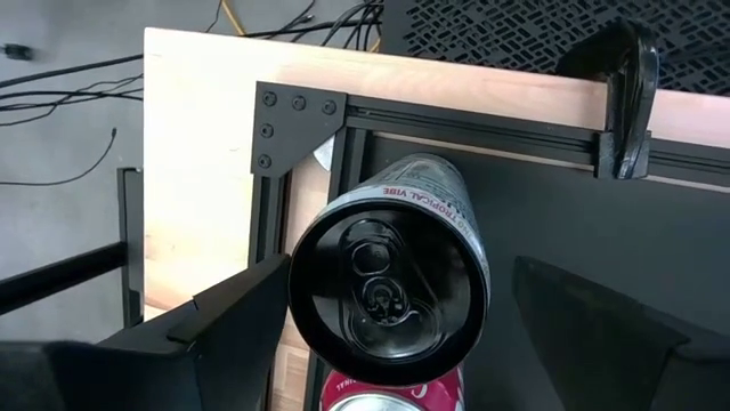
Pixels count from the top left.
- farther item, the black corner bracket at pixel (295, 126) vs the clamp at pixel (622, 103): the black corner bracket
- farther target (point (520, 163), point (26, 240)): point (26, 240)
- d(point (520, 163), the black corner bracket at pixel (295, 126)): 142 mm
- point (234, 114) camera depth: 262 mm
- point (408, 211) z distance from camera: 104 mm
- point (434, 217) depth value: 102 mm
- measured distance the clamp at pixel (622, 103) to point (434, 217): 153 mm
